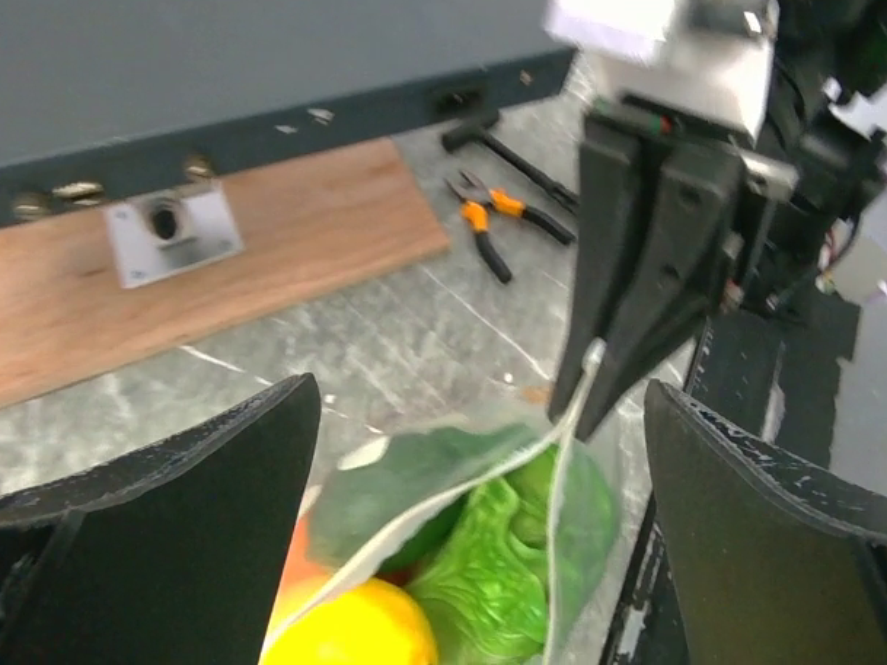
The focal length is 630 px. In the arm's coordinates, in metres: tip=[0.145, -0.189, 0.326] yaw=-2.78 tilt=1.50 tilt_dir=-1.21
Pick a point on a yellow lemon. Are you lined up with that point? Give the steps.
Yellow lemon: pixel (364, 629)
Going straight down, the gripper lands at: (479, 579)
Gap right in the picture ≈ -0.049 m
Gap up in the picture ≈ -0.027 m
Picture right, in the arm's axes = (cos(yaw), sin(yaw)) = (cos(-2.78), sin(-2.78)) = (-0.935, -0.354)
Picture up, in the arm's axes = (-sin(yaw), cos(yaw)) = (0.354, -0.935)
Move = gap right × picture right + gap up × picture up = -0.049 × (-0.935, -0.354) + (-0.027) × (0.354, -0.935) = (0.036, 0.043) m
Goal = tip + move = (0.145, -0.189) + (0.036, 0.043) = (0.181, -0.146) m
Distance to move = √(0.036² + 0.043²) = 0.056 m
Lined up (within 0.02 m)? 0.056 ≥ 0.02, so no
